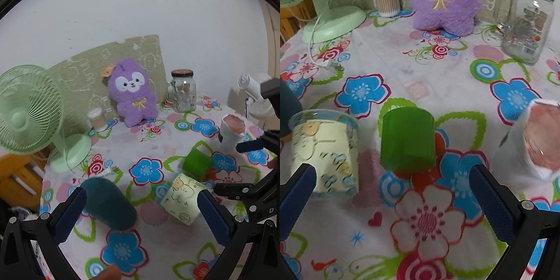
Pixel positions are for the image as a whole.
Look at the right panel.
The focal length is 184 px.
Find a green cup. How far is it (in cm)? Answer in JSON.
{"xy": [407, 140], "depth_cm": 14.5}
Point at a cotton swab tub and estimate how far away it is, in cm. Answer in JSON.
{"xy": [386, 0], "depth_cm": 35.8}
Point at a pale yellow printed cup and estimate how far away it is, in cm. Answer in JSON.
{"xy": [327, 153], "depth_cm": 13.5}
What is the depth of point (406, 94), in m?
0.237
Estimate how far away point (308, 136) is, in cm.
13.7
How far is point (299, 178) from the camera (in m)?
0.089
